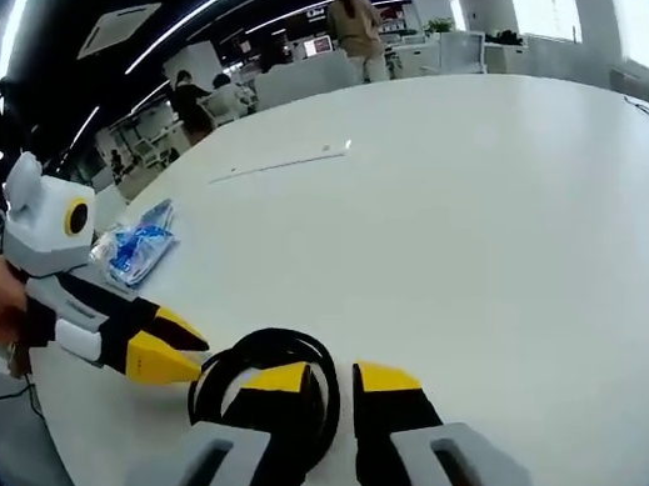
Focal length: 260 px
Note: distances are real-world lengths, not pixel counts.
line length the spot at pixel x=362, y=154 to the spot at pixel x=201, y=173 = 16.4 inches
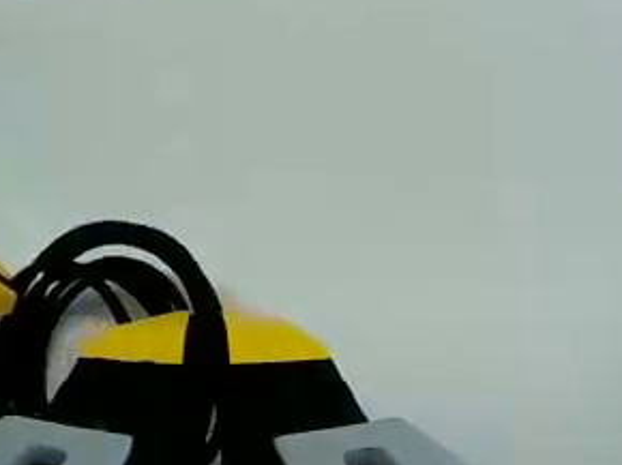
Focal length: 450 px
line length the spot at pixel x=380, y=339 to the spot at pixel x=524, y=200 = 2.9 inches
